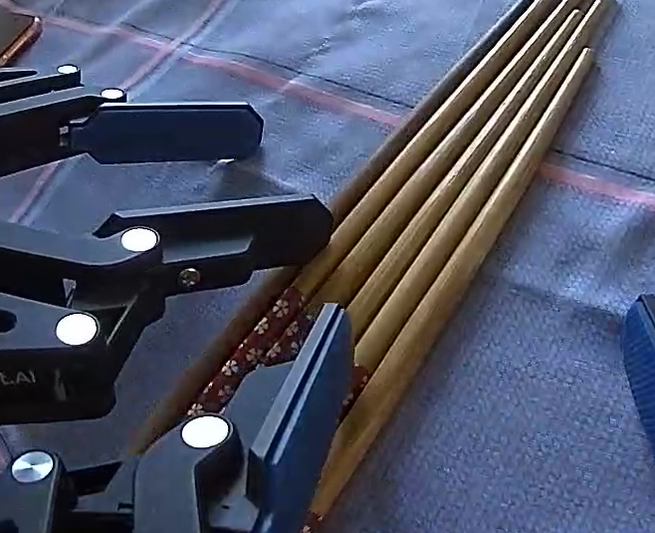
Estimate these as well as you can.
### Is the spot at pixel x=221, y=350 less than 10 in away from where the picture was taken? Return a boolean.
true

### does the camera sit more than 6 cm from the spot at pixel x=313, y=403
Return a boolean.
true

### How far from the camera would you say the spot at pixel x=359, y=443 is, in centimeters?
12.8 cm

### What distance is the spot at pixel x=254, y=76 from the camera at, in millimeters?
218 mm

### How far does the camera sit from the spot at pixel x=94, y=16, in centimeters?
31.6 cm

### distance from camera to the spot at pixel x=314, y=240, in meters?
0.149 m

